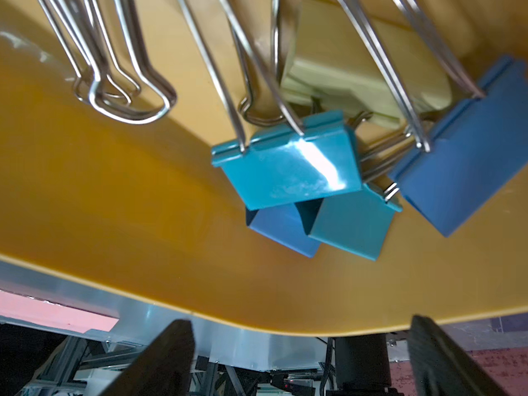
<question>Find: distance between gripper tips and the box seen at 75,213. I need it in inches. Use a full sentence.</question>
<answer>The gap between the jaw tips and the box seen at 75,213 is about 3.7 inches.</answer>
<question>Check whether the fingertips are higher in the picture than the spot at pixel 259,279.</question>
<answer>No.</answer>
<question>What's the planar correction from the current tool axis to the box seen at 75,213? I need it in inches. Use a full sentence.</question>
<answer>The gripper should go 3.4 inches to the left and 1.1 inches up.</answer>
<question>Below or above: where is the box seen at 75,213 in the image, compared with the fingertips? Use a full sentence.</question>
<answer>In the image, the box seen at 75,213 is above the fingertips.</answer>
